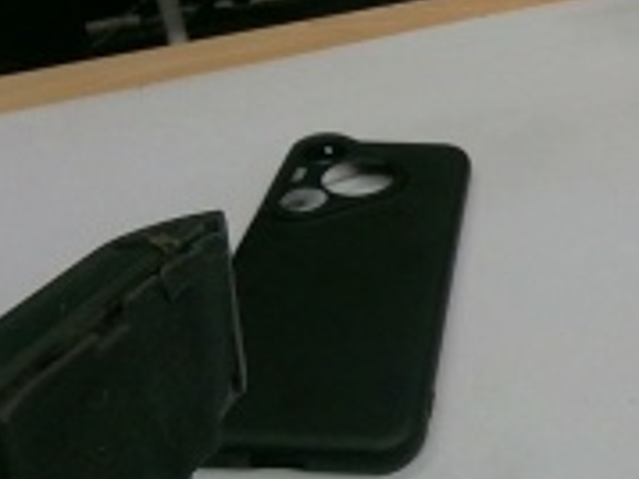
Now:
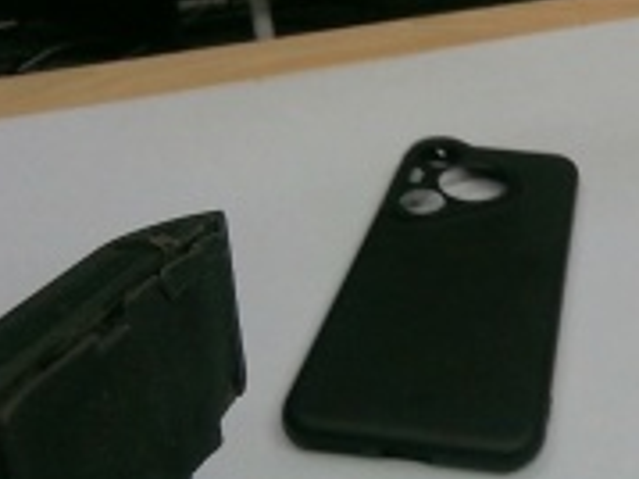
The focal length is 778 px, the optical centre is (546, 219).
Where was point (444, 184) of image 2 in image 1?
[328, 181]
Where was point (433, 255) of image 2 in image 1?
[314, 254]
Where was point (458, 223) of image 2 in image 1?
[341, 219]
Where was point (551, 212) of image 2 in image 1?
[439, 203]
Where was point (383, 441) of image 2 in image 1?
[252, 450]
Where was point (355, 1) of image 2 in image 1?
[276, 14]
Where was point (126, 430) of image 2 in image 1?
on the gripper
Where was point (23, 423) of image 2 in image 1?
on the gripper
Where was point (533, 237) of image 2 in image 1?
[420, 229]
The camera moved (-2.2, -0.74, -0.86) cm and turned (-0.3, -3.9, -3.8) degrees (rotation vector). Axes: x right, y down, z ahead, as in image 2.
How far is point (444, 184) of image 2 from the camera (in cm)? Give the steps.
In image 1: (328, 181)
Lens distortion: small
With the camera's turn undone = (328, 181) rotated by (0.3, 3.9, 3.8) degrees = (387, 165)
Shift in x = 387 - 444 = -57 px
Pixels from centre = 387 - 546 = -159 px
Depth = (focal length * move right - pixels from centre * move ahead) / shift = (778 * (-2.2) - (-159) * (-0.86)) / (-57) = (-1711.6 - 136.74) / (-57) = -1848.34 / (-57) = 32.4 cm
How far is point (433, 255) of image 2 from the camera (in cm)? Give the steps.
In image 1: (314, 254)
Lens distortion: small
With the camera's turn undone = (314, 254) rotated by (0.3, 3.9, 3.8) degrees = (369, 236)
Shift in x = 369 - 433 = -64 px
Pixels from centre = 369 - 546 = -177 px
Depth = (focal length * move right - pixels from centre * move ahead) / shift = (778 * (-2.2) - (-177) * (-0.86)) / (-64) = (-1711.6 - 152.22) / (-64) = -1863.82 / (-64) = 29.1 cm
